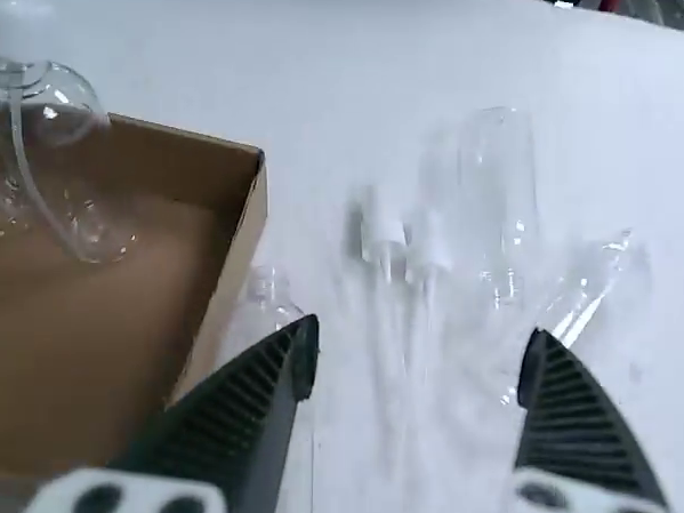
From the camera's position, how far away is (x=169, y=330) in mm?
247

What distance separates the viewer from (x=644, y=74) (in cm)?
35.3

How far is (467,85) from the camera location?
33.8 centimetres

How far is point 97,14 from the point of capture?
351 mm

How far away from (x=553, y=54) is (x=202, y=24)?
24.0cm

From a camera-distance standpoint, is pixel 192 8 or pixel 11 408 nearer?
pixel 11 408

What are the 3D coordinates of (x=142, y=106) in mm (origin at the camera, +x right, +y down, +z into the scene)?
(-121, -91, 314)

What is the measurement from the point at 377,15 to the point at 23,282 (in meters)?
0.280

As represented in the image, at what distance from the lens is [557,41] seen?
1.194ft

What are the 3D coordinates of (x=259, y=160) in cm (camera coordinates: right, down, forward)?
(-3.8, -4.5, 24.2)

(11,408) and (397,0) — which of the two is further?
(397,0)

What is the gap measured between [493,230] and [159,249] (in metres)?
0.177

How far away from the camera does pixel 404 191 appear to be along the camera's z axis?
291 mm

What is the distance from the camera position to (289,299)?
0.256 metres

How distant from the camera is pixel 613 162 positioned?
31.2cm

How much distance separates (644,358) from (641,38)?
24.7 centimetres

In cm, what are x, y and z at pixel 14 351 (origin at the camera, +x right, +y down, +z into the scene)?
(-15.0, 4.3, 23.7)

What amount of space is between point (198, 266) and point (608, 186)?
0.771 feet

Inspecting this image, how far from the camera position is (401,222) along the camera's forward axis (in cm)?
27.7

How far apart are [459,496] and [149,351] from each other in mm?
150
